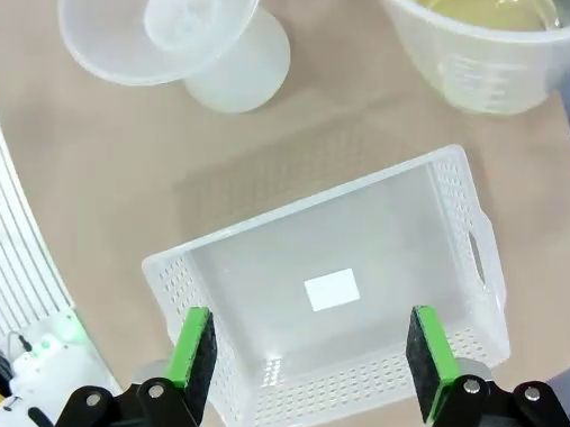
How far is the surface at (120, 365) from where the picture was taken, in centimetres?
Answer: Approx. 45 cm.
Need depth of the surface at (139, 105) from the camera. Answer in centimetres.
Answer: Approx. 39 cm.
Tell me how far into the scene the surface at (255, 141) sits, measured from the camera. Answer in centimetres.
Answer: Approx. 38 cm.
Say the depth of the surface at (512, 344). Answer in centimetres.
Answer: Approx. 41 cm.
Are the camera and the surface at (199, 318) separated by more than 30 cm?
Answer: Nope.
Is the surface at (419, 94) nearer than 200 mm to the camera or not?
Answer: Nope.
